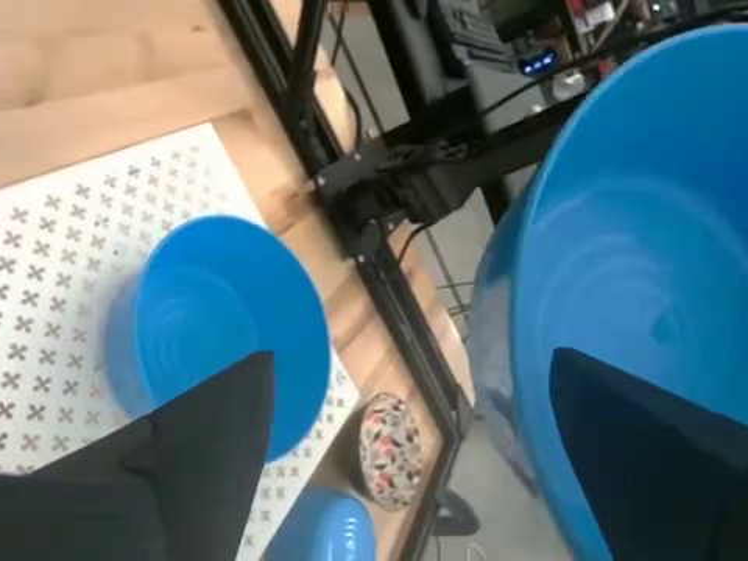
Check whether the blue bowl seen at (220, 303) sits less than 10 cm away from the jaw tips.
no
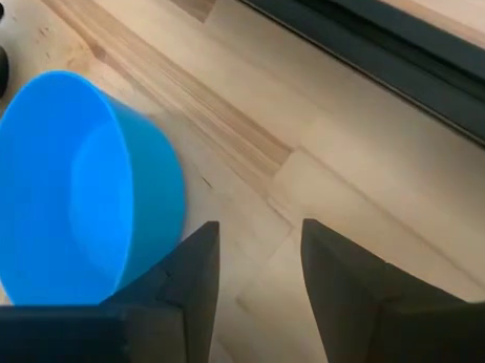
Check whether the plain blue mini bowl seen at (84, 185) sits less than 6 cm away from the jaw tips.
no
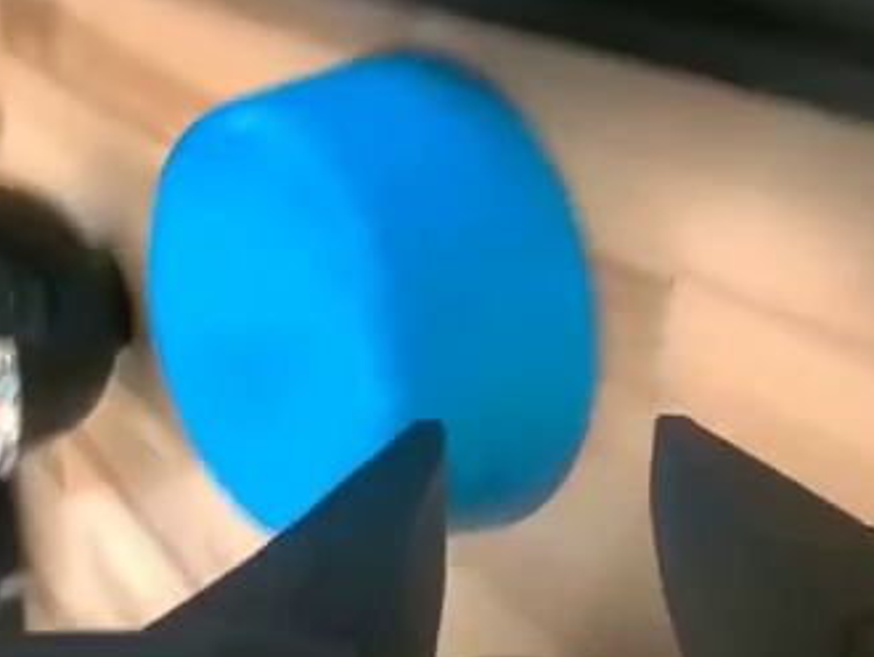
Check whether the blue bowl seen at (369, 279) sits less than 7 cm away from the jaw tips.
yes
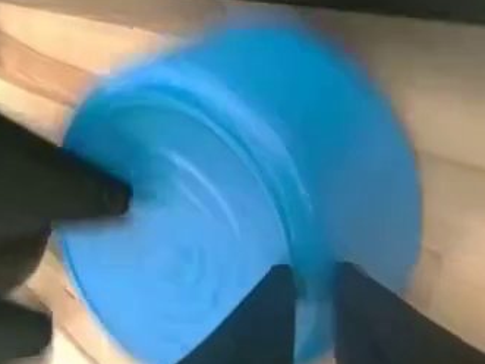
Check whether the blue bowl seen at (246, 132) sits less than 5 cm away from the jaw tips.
yes
